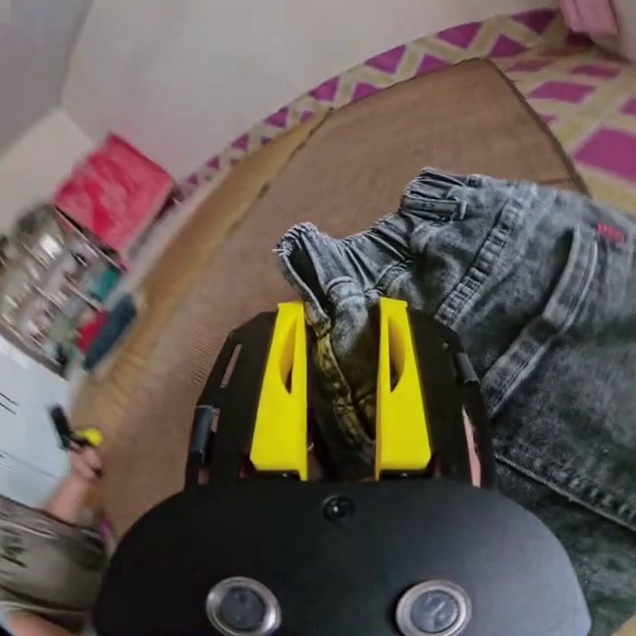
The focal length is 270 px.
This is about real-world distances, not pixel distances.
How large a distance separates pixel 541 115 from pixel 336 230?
576mm

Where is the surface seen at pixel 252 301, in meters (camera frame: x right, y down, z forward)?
(-0.141, -0.033, 0.567)

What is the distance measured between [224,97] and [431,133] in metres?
1.66

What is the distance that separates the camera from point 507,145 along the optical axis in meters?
0.38

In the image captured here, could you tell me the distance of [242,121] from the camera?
1.58 m

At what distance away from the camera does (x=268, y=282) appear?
1.882 feet

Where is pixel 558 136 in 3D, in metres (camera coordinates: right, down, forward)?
(0.470, -0.358, 0.310)

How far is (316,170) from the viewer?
809 millimetres

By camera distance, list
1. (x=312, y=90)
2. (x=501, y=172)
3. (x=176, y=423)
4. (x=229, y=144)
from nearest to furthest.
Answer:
(x=501, y=172)
(x=176, y=423)
(x=312, y=90)
(x=229, y=144)

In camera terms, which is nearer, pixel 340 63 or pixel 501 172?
pixel 501 172

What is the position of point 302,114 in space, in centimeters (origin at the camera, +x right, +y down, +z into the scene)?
(-12.9, -128.2, 140.5)

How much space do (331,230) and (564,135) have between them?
0.55 m

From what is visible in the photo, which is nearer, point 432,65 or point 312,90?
point 432,65

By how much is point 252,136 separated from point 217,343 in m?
1.78

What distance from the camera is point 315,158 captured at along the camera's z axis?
885 mm

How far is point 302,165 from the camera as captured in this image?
2.974 feet

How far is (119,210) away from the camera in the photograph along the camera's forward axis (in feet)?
6.71

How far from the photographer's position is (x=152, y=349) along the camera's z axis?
750 mm

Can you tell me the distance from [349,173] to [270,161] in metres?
0.76

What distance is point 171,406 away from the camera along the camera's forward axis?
530mm

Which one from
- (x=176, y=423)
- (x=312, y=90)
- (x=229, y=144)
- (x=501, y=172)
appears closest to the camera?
(x=501, y=172)

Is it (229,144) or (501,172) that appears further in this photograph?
(229,144)

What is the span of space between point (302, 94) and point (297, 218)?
1245 mm
